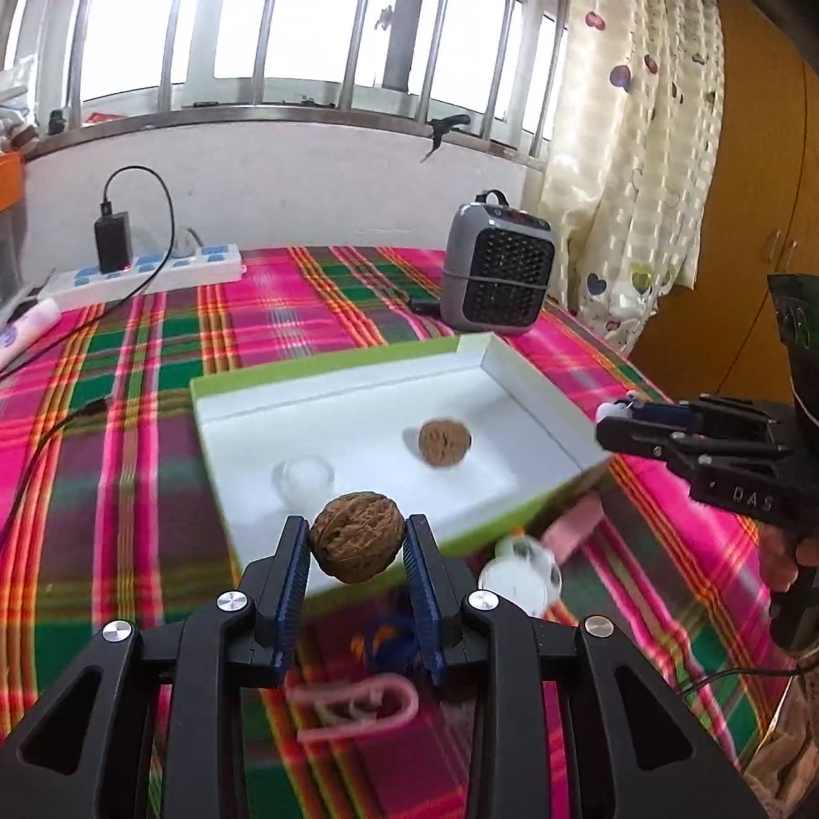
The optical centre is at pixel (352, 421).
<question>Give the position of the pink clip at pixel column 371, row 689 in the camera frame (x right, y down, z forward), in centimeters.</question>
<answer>0.6, 10.1, 12.5</answer>
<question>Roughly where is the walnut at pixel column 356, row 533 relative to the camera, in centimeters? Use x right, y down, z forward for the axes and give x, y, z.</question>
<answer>0.1, 3.0, 10.8</answer>
